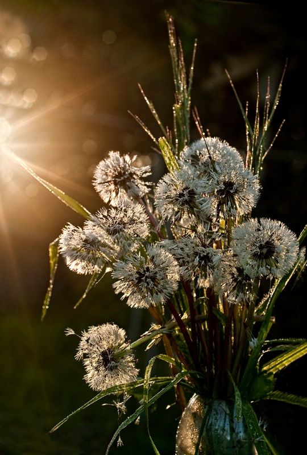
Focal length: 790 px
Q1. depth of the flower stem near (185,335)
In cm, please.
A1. Roughly 49.6 centimetres from the viewpoint.

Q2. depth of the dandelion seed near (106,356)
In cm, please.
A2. Roughly 47.0 centimetres from the viewpoint.

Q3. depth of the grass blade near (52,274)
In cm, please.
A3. Roughly 55.1 centimetres from the viewpoint.

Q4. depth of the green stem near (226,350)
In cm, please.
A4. Roughly 50.0 centimetres from the viewpoint.

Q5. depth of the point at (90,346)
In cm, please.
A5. Roughly 47.4 centimetres from the viewpoint.

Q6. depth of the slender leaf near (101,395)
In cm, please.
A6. Roughly 46.0 centimetres from the viewpoint.

